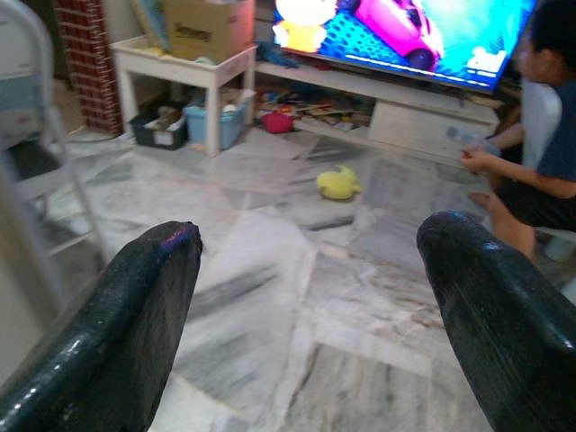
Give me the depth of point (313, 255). Approximately 123.8 cm
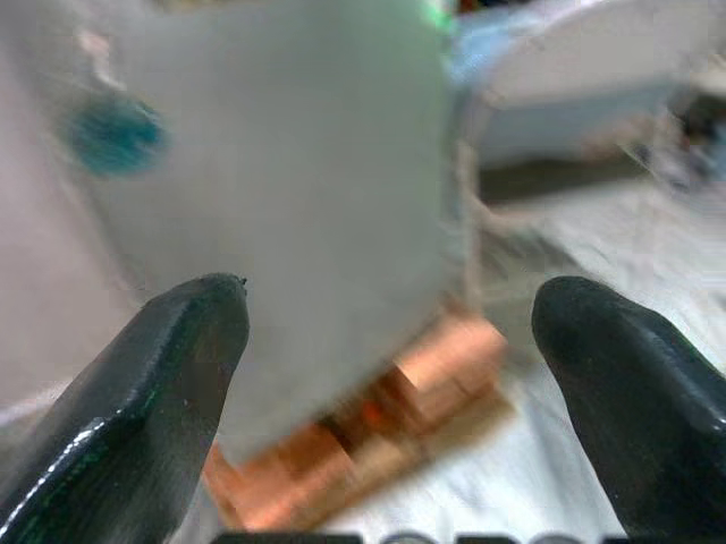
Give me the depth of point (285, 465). Approximately 84.2 cm
